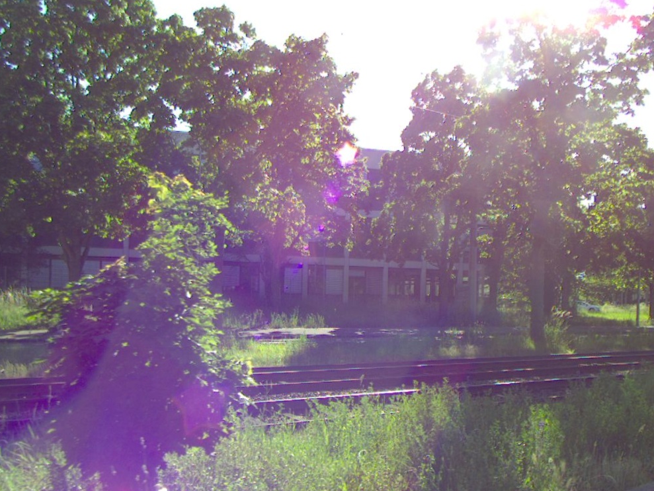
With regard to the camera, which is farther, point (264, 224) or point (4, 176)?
point (264, 224)

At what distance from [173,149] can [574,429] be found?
36.6 ft

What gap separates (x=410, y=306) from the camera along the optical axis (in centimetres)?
4173

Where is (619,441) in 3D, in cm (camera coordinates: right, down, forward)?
(276, 179, 629)

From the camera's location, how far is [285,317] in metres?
31.2

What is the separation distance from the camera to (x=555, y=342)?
21.0m

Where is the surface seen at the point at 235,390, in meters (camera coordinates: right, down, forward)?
(-0.55, 0.84, 3.86)

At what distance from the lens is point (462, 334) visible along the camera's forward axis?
793 inches

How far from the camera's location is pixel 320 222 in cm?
3343

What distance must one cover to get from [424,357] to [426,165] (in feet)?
67.7

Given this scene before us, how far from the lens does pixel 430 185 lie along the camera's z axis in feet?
116

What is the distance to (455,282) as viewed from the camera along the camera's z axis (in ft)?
182

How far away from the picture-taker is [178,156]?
48.4 feet

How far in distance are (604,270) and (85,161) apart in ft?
158

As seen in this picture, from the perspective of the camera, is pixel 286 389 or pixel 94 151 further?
pixel 94 151

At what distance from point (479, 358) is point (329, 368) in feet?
15.7

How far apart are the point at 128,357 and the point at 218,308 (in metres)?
0.83

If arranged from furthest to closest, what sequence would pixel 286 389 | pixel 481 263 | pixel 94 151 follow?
pixel 481 263 > pixel 94 151 > pixel 286 389

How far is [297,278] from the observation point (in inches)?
2106

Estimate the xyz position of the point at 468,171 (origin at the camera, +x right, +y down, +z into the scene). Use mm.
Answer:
(4601, -2315, 22141)

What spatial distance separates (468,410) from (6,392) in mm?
7308

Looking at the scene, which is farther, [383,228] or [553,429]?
[383,228]

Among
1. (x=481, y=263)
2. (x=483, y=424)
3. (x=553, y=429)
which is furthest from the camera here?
(x=481, y=263)
